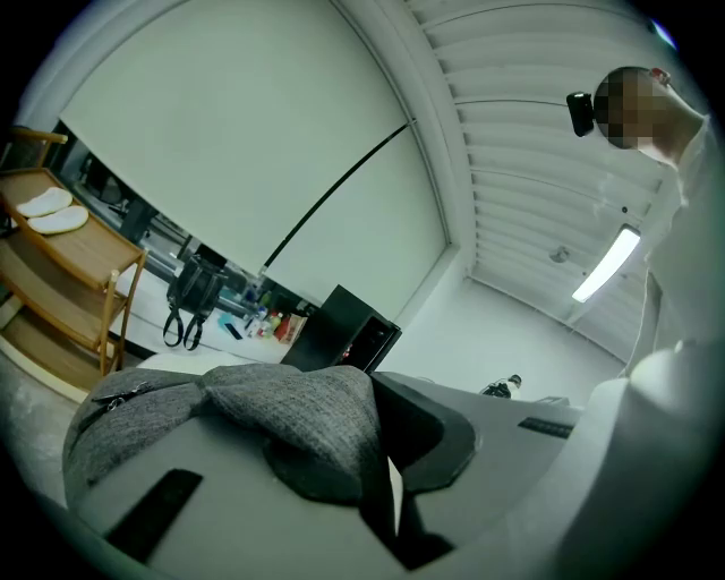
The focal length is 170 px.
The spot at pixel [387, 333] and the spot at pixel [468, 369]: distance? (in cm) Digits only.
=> 222.5
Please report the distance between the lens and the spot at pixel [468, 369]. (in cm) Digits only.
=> 240.8
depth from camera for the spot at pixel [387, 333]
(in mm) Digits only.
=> 1162
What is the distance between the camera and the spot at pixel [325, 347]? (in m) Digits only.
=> 0.945
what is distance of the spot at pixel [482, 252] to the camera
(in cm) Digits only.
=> 250.1
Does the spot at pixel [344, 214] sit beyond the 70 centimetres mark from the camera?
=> Yes.
